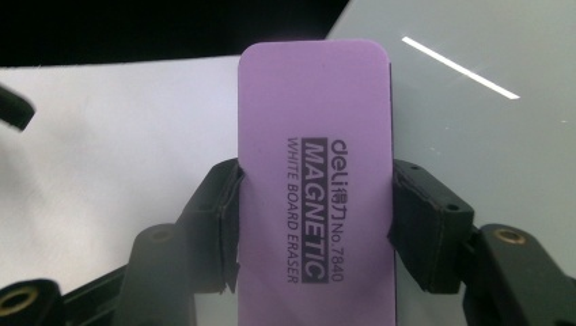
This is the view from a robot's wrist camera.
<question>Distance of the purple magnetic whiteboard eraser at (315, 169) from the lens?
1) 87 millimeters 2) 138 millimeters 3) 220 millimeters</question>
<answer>1</answer>
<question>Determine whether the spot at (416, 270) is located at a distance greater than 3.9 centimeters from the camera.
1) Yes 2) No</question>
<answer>1</answer>
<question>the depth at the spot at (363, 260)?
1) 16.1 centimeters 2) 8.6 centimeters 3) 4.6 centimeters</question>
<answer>2</answer>
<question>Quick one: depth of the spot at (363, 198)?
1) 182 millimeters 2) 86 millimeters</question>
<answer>2</answer>
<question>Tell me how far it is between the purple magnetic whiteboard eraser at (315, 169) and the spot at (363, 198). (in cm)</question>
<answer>1.6 centimeters</answer>
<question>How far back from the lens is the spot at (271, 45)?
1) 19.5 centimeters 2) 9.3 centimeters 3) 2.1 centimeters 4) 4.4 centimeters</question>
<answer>2</answer>
